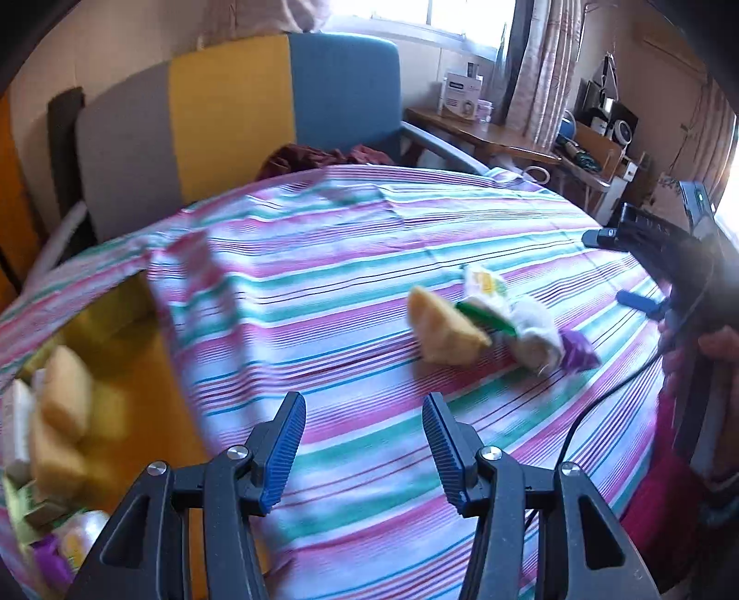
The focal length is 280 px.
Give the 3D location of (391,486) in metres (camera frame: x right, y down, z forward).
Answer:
(0.019, 0.111, 0.170)

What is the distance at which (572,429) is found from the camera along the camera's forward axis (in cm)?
19.7

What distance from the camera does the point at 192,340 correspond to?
230 millimetres

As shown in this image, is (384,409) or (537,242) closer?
(384,409)

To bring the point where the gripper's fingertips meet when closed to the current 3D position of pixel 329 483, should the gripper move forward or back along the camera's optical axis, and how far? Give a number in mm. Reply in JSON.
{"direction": "forward", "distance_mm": 37}

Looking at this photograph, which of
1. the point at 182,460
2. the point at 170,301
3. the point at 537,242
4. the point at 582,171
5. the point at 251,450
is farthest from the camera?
the point at 582,171

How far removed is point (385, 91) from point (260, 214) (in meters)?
0.75

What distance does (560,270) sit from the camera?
353 mm

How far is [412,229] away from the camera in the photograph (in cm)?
36.7

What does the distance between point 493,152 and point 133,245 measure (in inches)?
39.77

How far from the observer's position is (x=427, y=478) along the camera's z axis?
174mm

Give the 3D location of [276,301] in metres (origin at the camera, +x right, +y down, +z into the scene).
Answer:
(-0.085, -0.020, 0.267)

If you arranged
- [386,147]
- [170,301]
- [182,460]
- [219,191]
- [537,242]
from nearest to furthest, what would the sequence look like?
[182,460] < [170,301] < [537,242] < [219,191] < [386,147]

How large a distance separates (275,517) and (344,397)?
105 millimetres

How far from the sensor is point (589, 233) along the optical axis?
18.6 centimetres

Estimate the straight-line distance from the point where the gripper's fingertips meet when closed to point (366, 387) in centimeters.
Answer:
9.0

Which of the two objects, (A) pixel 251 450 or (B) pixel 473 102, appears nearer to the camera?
(A) pixel 251 450

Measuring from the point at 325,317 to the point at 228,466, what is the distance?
0.651 feet

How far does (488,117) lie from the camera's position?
107.5 centimetres

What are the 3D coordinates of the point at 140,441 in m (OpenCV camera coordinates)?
(-0.184, 0.098, 0.165)

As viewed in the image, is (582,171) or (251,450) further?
(582,171)

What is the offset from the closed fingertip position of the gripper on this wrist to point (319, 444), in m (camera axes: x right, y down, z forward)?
(-0.031, 0.051, 0.056)

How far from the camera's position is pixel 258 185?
0.43m

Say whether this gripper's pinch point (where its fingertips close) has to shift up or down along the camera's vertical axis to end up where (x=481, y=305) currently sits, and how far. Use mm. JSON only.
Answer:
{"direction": "up", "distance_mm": 49}

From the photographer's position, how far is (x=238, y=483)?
0.215ft

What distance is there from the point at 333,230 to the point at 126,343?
282 mm

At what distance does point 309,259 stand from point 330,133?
690 millimetres
